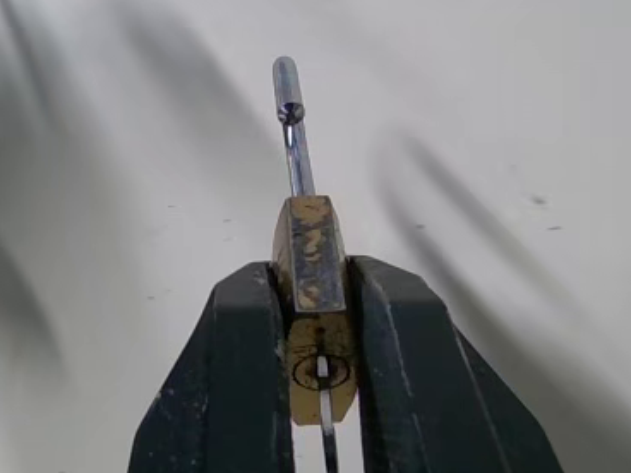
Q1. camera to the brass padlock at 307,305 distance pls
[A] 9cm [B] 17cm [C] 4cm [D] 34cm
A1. [A]

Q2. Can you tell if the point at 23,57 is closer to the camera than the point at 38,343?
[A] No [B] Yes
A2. [A]

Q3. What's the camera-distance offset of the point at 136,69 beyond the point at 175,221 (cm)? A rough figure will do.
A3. 3cm.

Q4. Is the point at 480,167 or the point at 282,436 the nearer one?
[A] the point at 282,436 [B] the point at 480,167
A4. [A]

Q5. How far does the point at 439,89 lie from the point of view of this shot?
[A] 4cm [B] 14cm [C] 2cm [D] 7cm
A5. [B]

